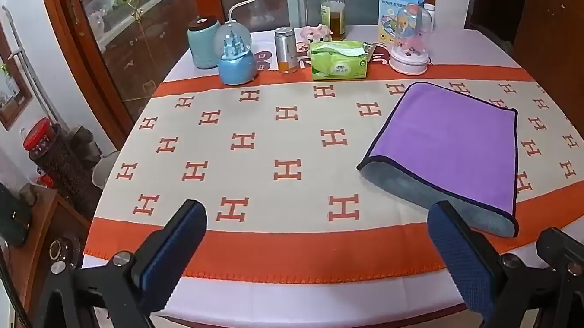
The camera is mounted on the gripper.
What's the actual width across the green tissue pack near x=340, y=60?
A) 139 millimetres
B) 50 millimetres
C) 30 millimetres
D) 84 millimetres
A)
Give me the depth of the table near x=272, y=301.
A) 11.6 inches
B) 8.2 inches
A)
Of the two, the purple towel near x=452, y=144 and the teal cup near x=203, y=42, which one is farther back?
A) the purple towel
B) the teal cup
B)
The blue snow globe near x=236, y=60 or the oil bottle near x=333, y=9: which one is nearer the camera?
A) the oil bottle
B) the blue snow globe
B)
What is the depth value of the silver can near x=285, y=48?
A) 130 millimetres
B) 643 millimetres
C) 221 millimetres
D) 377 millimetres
B)
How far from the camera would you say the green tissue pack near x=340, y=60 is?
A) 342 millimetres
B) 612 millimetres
B)
